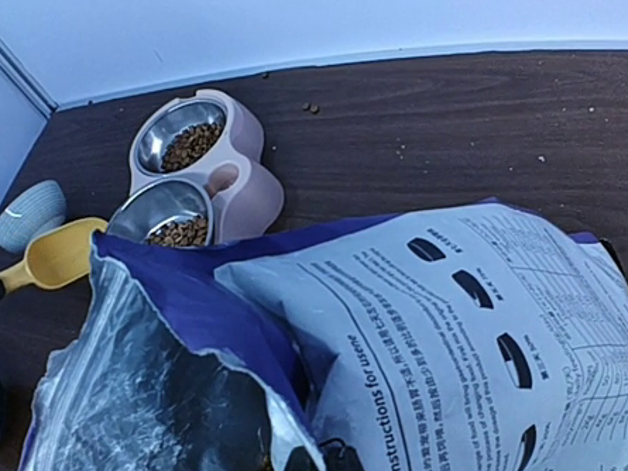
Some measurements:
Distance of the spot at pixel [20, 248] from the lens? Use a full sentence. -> The spot at pixel [20, 248] sits 51.0 cm from the camera.
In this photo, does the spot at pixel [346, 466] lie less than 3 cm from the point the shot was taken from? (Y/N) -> N.
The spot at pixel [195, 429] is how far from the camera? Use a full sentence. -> The camera is separated from the spot at pixel [195, 429] by 12.7 cm.
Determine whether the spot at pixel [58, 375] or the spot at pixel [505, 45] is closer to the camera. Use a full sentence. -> Comparing the spot at pixel [58, 375] and the spot at pixel [505, 45], the smaller distance from the camera belongs to the spot at pixel [58, 375].
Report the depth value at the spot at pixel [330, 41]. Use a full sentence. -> The depth at the spot at pixel [330, 41] is 57.2 cm.
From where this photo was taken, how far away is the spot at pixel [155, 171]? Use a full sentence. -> The range from the camera to the spot at pixel [155, 171] is 52.5 cm.
